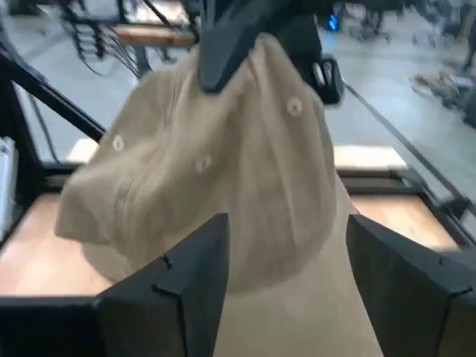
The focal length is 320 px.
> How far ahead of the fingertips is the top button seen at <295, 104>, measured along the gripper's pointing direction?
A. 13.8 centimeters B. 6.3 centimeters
B
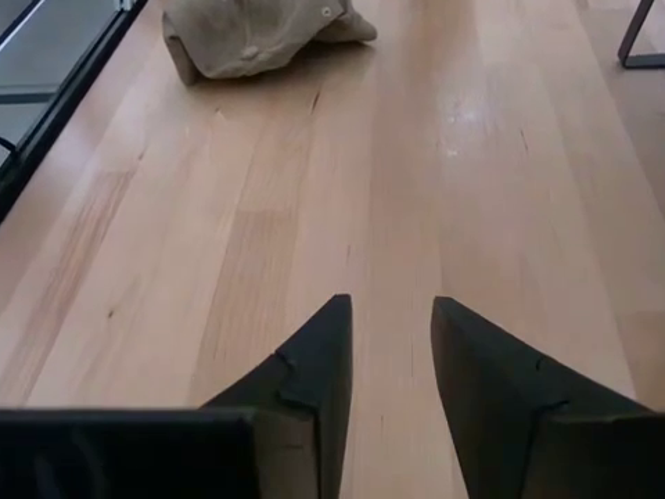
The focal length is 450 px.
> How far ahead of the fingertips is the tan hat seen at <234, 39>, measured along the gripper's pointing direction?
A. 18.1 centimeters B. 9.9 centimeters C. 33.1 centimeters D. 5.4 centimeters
C
